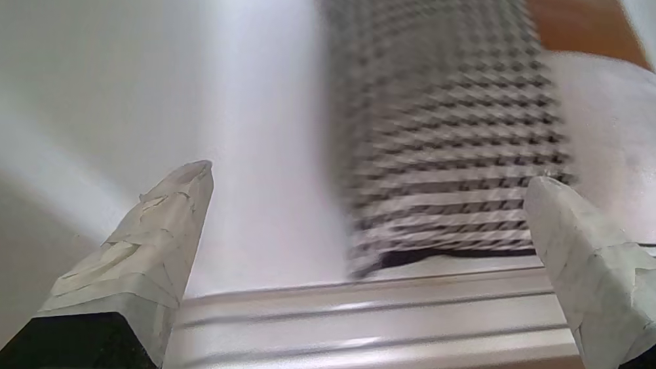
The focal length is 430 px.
[request] Does the camera see the surface at (461, 333) at a greater distance than the surface at (286, 151)?
(a) No
(b) Yes
[reply] a
[request] Can you tell me which is farther away, the surface at (298, 106) or the surface at (622, 185)?
(a) the surface at (622, 185)
(b) the surface at (298, 106)
[reply] b
[request] Tell me the distance between the camera and the surface at (350, 248).
(a) 50.4 centimeters
(b) 79.6 centimeters
[reply] a
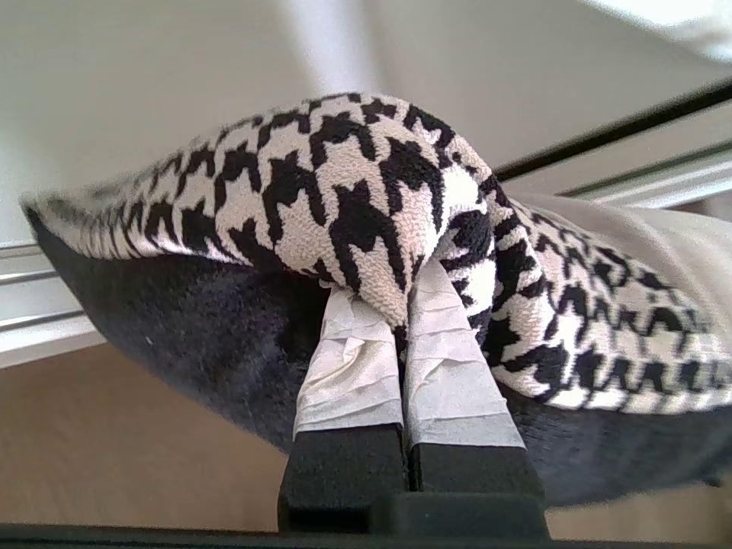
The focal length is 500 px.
[request] Does the camera see the surface at (132, 484) at a greater distance than the surface at (24, 287)?
(a) No
(b) Yes
[reply] b
[request] Can you tell me which is farther away, the surface at (614, 168) or the surface at (16, 444)?
(a) the surface at (16, 444)
(b) the surface at (614, 168)
[reply] b
[request] Tell me the distance between the camera and the surface at (154, 448).
(a) 20.9 centimeters
(b) 55.8 centimeters
(c) 91.1 centimeters
(d) 34.2 centimeters
[reply] b
